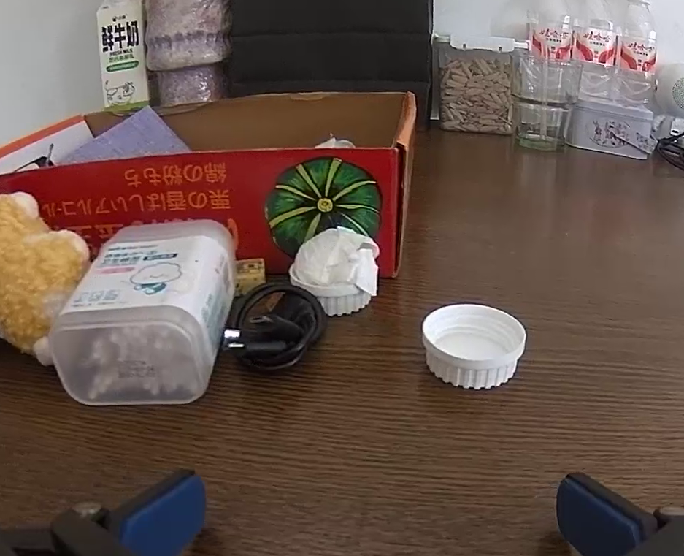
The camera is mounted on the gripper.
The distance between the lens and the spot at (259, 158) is 26.6 cm.
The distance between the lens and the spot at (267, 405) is 20.2 cm.
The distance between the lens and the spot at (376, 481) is 16.6 cm.
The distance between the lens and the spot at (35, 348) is 21.5 cm.
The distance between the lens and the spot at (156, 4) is 65.3 cm.
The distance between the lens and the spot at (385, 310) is 26.4 cm.
